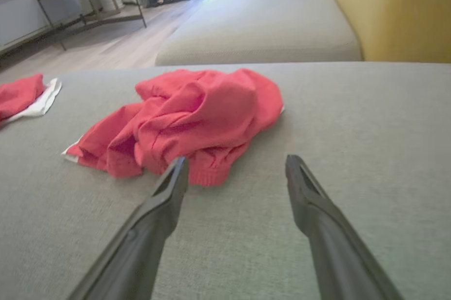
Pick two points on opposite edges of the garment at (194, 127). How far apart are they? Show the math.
Real size ~ 19.0 cm
Edge pixels: (89, 129), (268, 126)
Size in pixels = sqrt((268 - 89)**2 + (129 - 126)**2) = 179 px
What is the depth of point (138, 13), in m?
2.781
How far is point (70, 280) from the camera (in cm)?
19.0
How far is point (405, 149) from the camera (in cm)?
23.0
